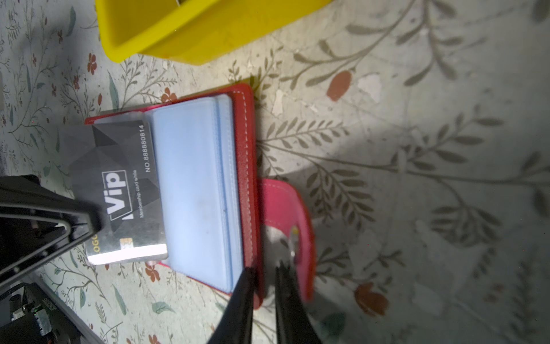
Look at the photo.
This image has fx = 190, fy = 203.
How far in front of the tool tip does the yellow tray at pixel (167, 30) sit along the gripper's axis, ignoring sideways offset? [m]

0.010

In end-effector terms, how much left/right and up/down until the tool tip points at the yellow tray? [m]

left: 0.029, up: 0.096

